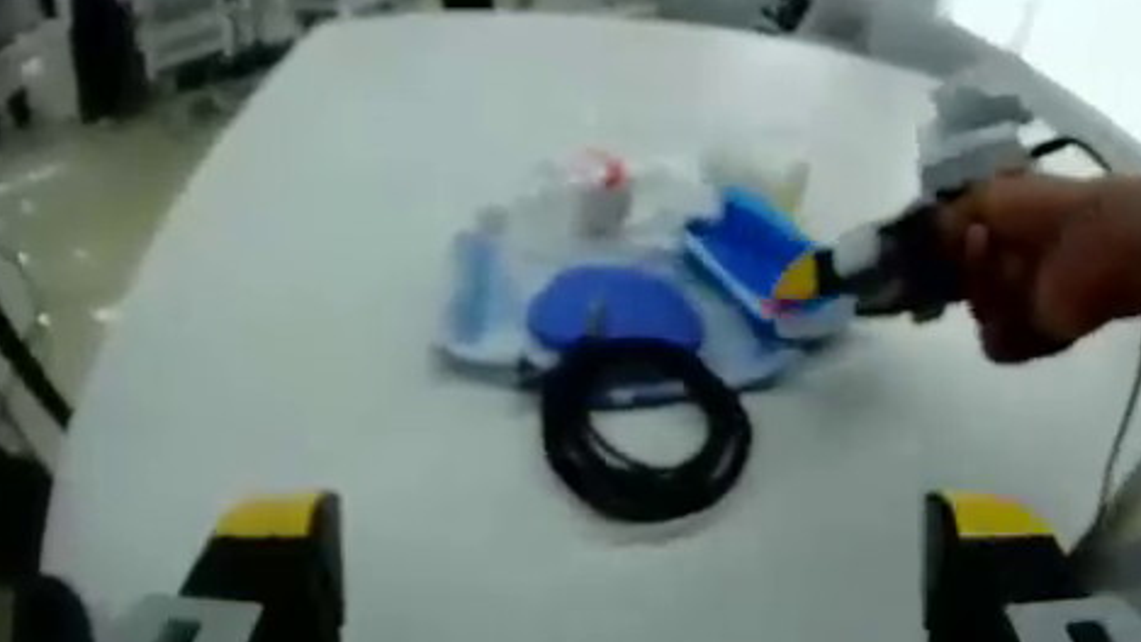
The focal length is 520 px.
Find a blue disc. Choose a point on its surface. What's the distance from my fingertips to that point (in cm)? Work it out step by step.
Where the fingertips would meet: pixel (615, 485), depth ≈ 12.4 cm
Blue disc: pixel (587, 300), depth ≈ 32.0 cm
Forward = object depth - fingertip depth = 32.0 - 12.4 = 19.6 cm
Right of the fingertips ≈ -2.1 cm
Down from the fingertips ≈ -4.2 cm
Distance = √(forward² + right² + down²) = √(19.6² + (-2.1)² + (-4.2)²) = 20.2 cm
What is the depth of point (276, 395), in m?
0.239
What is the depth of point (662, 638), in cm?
18.6
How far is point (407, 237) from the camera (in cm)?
36.2
